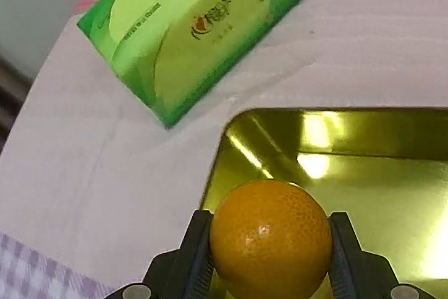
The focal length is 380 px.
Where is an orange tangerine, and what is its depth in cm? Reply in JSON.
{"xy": [270, 244], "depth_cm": 9.4}
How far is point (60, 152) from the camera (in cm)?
42.5
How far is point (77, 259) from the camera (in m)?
0.34
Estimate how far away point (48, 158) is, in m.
0.43
